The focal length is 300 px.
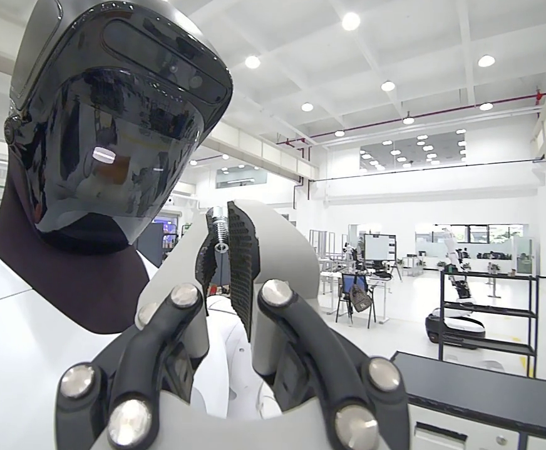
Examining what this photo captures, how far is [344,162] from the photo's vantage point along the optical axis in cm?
775.8

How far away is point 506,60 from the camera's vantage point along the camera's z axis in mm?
4844

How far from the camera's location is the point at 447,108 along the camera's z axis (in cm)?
637.1

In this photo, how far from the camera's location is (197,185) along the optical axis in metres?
7.143

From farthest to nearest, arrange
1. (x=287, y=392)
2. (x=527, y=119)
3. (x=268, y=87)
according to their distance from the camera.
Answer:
1. (x=527, y=119)
2. (x=268, y=87)
3. (x=287, y=392)

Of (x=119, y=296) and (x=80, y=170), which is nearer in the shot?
(x=80, y=170)

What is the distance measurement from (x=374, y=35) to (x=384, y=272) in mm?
3998

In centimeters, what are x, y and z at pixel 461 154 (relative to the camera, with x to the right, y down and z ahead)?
(413.6, -156.7, 684.4)

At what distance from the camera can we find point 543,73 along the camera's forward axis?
4.937 meters

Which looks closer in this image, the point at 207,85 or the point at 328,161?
the point at 207,85

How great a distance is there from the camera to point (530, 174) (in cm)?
613.6

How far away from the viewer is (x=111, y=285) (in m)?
0.265

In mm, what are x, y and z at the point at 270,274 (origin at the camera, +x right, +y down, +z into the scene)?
(-2, 16, 101)

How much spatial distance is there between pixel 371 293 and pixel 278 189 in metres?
3.511

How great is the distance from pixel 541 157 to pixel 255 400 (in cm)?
804.3

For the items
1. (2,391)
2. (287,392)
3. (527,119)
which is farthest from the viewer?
(527,119)

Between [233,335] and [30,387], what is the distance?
0.251 meters

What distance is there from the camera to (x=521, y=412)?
0.766 m

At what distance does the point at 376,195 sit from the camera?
7280 mm

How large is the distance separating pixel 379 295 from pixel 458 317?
1822mm

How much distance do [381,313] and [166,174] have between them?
5.544 metres

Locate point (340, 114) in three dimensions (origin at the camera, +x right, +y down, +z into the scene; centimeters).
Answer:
(137.8, -234.9, 650.5)

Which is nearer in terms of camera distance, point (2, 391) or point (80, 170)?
point (2, 391)
